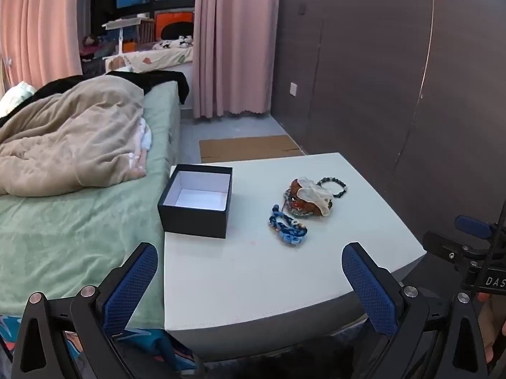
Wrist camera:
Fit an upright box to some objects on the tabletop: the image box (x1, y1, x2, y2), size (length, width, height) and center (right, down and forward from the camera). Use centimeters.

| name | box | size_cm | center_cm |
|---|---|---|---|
| black open box | [158, 164, 232, 238] | [12.7, 11.0, 6.2] | [-9.3, 1.6, 36.8] |

